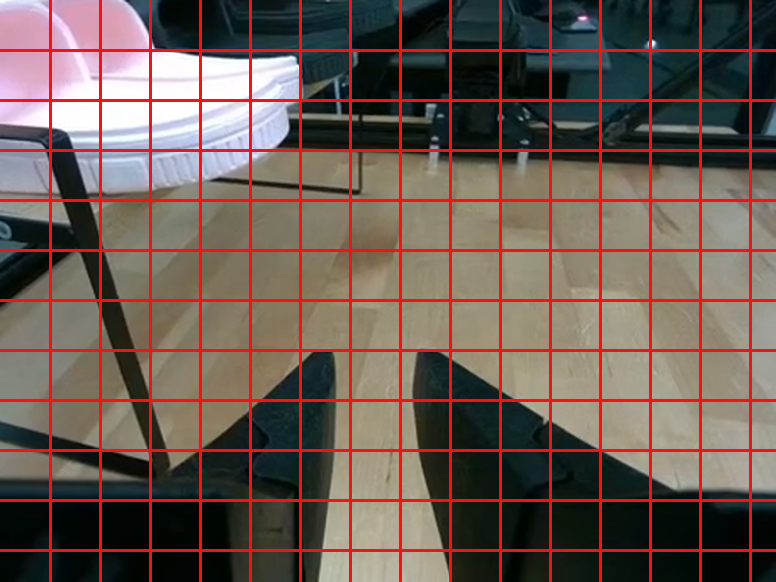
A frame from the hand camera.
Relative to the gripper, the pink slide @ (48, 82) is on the left.
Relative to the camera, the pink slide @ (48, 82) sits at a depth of 28.3 centimetres.
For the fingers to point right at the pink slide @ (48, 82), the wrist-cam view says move up.
